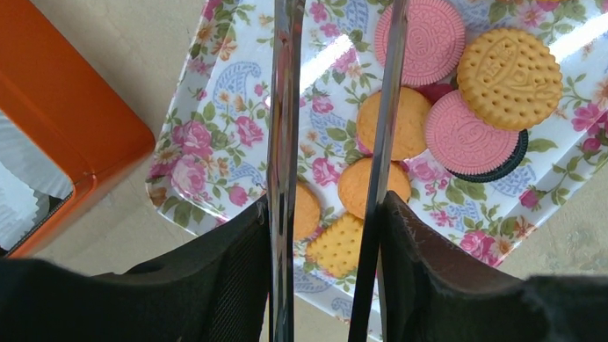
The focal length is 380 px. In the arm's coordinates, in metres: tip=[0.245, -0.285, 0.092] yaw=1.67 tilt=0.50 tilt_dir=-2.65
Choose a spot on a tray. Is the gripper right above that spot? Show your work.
Tray: pixel (240, 78)
Spot straight below the gripper: (364, 137)
Gap right in the picture ≈ -0.075 m
Gap up in the picture ≈ 0.028 m
Picture right, in the arm's axes = (cos(yaw), sin(yaw)) = (cos(1.67), sin(1.67)) = (-0.099, 0.995)
Picture up, in the arm's axes = (-sin(yaw), cos(yaw)) = (-0.995, -0.099)
Move = gap right × picture right + gap up × picture up = -0.075 × (-0.099, 0.995) + 0.028 × (-0.995, -0.099) = (-0.020, -0.077) m
Goal = tip + move = (0.245, -0.285) + (-0.020, -0.077) = (0.225, -0.362) m
Length of the move = √((-0.020)² + (-0.077)²) = 0.080 m
Lined up (within 0.02 m)? 0.080 ≥ 0.02, so no
